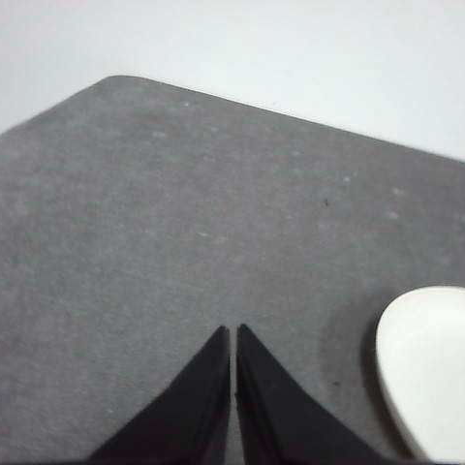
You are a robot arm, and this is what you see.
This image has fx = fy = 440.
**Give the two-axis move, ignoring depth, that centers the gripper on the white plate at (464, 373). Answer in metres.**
Right by 0.157 m / down by 0.126 m.

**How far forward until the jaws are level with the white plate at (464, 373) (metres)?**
0.146 m.

